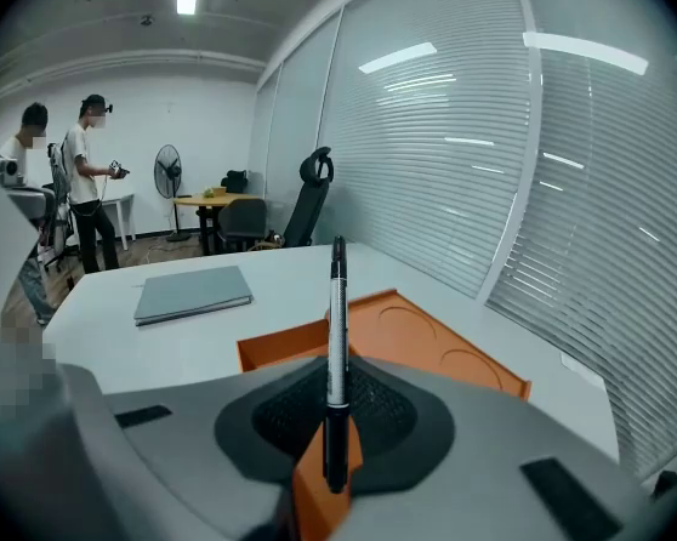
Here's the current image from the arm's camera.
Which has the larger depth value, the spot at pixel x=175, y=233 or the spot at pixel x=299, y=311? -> The spot at pixel x=175, y=233.
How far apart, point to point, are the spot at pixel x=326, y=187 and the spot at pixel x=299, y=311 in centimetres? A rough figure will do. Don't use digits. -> Fifty centimetres.
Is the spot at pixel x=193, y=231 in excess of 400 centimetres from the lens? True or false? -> False.
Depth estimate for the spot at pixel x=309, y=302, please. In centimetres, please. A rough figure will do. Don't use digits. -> Thirty-eight centimetres.
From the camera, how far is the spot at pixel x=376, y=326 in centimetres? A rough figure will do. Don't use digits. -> Twenty-four centimetres.
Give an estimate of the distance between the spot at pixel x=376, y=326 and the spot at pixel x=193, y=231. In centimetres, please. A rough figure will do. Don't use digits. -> Three hundred forty-nine centimetres.
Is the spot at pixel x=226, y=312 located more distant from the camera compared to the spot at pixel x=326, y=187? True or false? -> False.
